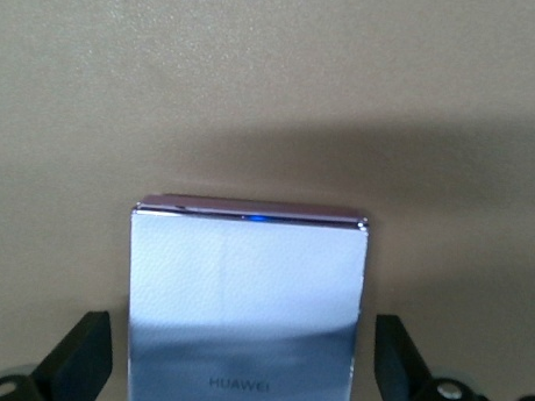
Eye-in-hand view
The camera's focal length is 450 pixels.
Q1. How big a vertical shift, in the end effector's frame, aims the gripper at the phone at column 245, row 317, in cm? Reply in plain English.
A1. I'd say 1.3 cm up.

